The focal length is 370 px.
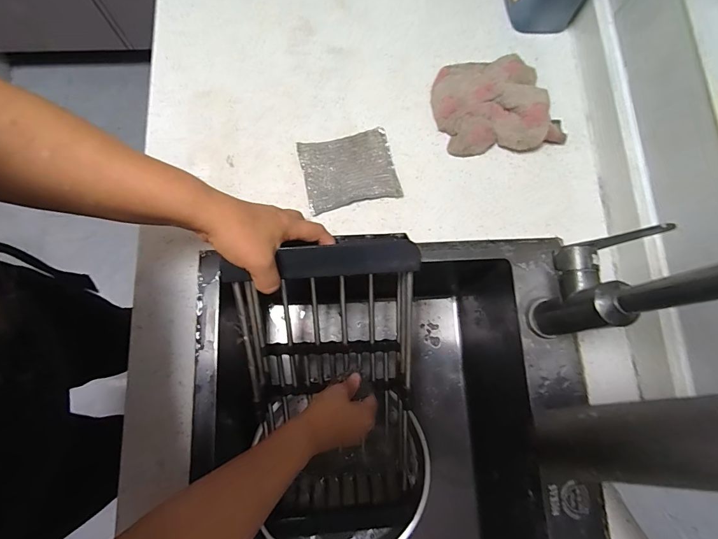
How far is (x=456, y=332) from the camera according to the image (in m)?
0.638

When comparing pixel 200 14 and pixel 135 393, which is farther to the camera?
pixel 200 14

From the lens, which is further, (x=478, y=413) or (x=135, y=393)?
(x=478, y=413)

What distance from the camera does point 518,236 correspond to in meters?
0.460

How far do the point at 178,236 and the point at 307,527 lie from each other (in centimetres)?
40.1

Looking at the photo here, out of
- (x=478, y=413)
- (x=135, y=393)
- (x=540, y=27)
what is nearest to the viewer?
(x=135, y=393)

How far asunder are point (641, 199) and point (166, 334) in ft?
1.866

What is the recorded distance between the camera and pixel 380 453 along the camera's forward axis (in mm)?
541

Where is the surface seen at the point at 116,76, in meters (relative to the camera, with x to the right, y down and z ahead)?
(-0.828, -0.660, 1.290)

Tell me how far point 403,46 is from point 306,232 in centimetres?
31.0

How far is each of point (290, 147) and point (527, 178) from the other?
0.988 feet

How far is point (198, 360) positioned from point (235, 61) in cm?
37.4

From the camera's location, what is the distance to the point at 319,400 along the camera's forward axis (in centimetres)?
42.1

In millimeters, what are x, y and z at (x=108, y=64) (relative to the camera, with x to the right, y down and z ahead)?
(-853, -698, 1285)

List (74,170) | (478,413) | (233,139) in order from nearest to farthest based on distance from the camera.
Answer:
(74,170), (233,139), (478,413)

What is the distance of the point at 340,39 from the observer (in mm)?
495

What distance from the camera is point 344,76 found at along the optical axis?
48.8 cm

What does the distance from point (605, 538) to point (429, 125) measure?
510 millimetres

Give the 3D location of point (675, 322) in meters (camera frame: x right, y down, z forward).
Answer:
(0.338, 0.056, 0.399)

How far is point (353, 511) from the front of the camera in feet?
1.609

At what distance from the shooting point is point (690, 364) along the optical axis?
0.386 m

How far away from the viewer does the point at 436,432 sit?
0.588m

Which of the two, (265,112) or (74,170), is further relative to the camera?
(265,112)
